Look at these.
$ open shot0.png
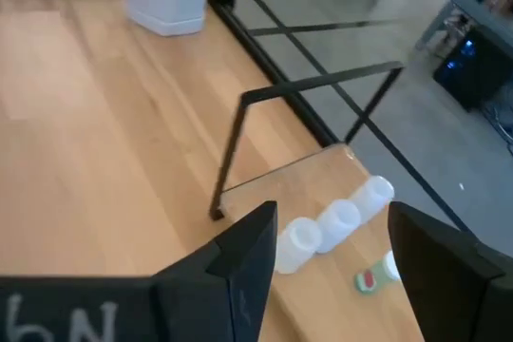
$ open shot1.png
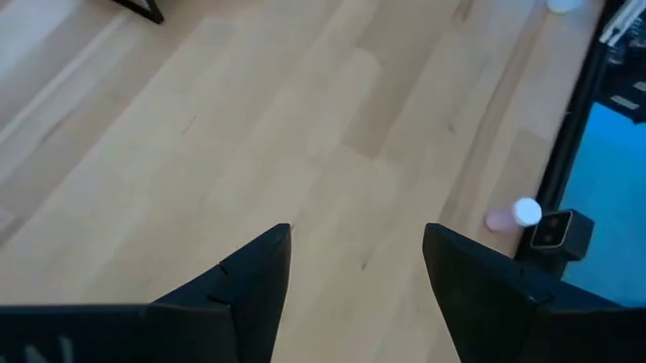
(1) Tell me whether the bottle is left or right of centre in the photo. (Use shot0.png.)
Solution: right
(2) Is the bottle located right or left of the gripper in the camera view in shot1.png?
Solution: right
